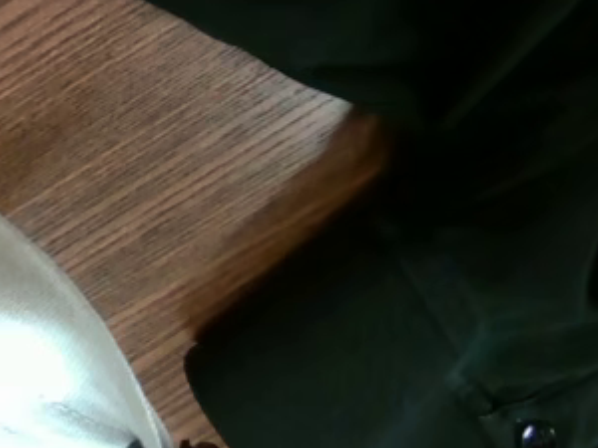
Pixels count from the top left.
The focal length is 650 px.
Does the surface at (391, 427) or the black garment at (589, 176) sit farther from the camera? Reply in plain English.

My answer is the surface at (391, 427).

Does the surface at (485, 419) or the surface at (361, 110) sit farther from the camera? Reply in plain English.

My answer is the surface at (485, 419).

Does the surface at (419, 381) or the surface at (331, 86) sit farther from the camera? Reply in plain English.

My answer is the surface at (419, 381).

